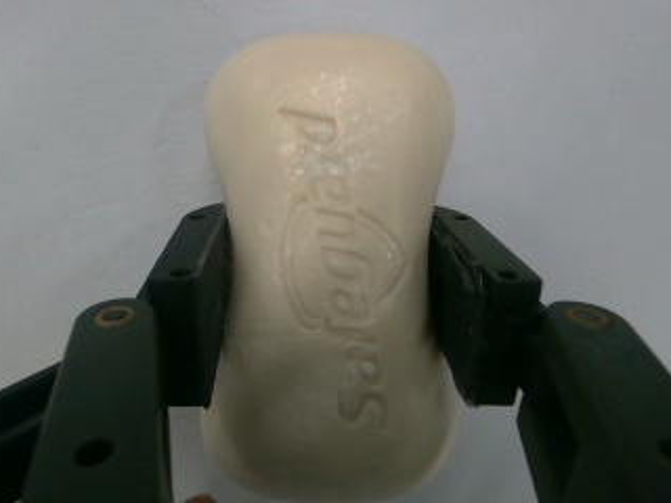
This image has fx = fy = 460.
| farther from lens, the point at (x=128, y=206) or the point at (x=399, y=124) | the point at (x=128, y=206) |
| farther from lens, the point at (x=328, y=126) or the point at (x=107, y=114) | the point at (x=107, y=114) |
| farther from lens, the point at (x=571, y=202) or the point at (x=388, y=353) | the point at (x=571, y=202) |
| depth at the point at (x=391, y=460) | 86 mm |
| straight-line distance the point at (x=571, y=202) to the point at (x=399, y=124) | 61 mm |
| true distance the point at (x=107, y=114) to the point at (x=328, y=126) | 60 mm |
